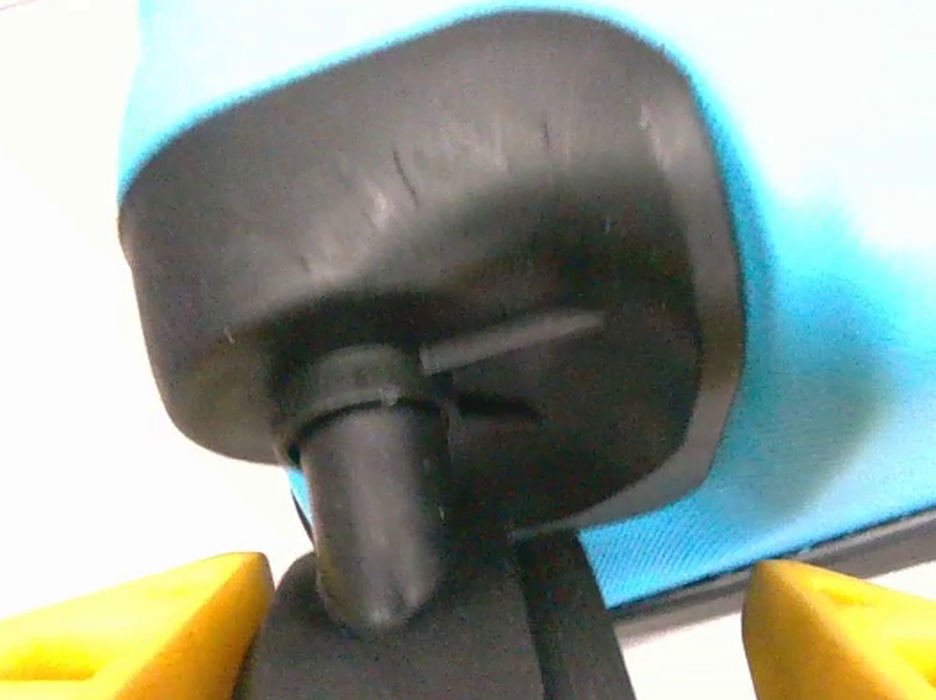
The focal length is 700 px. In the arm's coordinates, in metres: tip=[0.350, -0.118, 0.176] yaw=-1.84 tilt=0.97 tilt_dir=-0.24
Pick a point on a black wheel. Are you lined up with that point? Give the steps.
Black wheel: pixel (400, 615)
Where the gripper would land, going straight down: (511, 592)
Offset right in the image ≈ -0.010 m
Offset up in the image ≈ -0.006 m
Image right, in the arm's axes = (cos(yaw), sin(yaw)) = (cos(-1.84), sin(-1.84)) = (-0.266, -0.964)
Image up, in the arm's axes = (-sin(yaw), cos(yaw)) = (0.964, -0.266)
Move = offset right * image right + offset up * image up = -0.010 * (-0.266, -0.964) + (-0.006) * (0.964, -0.266) = (-0.003, 0.011) m
Target = tip + move = (0.350, -0.118) + (-0.003, 0.011) = (0.347, -0.107) m
Length of the move = sqrt((-0.003)^2 + 0.011^2) = 0.011 m
Lined up (within 0.02 m)? 0.011 < 0.02, so yes
